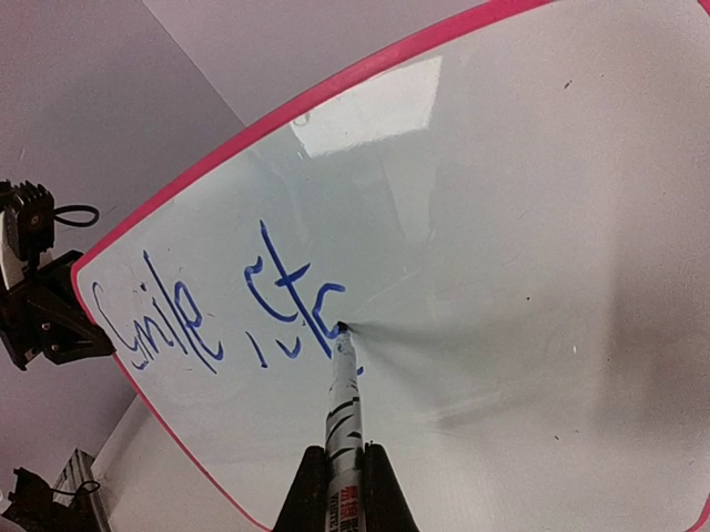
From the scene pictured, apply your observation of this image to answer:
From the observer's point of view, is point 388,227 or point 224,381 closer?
point 388,227

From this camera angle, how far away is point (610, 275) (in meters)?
0.105

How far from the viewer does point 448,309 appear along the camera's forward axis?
0.130 meters

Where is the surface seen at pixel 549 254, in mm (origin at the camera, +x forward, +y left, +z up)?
(110, -65, 4)

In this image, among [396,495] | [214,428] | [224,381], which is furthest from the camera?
[214,428]

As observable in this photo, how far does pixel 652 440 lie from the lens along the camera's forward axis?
0.120 meters

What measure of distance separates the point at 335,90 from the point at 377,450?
0.343 ft

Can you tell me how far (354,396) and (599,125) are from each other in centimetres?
10.8

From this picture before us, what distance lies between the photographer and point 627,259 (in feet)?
0.331

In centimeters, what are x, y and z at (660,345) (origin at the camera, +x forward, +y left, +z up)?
(10.6, -11.5, -2.9)

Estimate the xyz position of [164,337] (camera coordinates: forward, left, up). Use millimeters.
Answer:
(200, 104, -40)

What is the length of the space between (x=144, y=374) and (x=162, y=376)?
0.022m

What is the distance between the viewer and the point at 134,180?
648mm

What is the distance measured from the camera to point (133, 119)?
2.068 feet

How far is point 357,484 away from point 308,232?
8.7cm

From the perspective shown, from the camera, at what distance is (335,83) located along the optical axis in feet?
0.362

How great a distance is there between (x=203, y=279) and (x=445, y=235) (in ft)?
0.351

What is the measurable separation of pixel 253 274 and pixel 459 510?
16.7 cm

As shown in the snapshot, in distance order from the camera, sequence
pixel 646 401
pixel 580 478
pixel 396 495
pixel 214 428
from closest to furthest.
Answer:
pixel 396 495
pixel 646 401
pixel 580 478
pixel 214 428

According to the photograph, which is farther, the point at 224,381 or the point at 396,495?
the point at 224,381

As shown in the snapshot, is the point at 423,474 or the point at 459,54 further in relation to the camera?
the point at 423,474

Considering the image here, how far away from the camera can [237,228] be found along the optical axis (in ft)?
0.475

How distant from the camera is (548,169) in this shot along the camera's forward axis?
100 millimetres
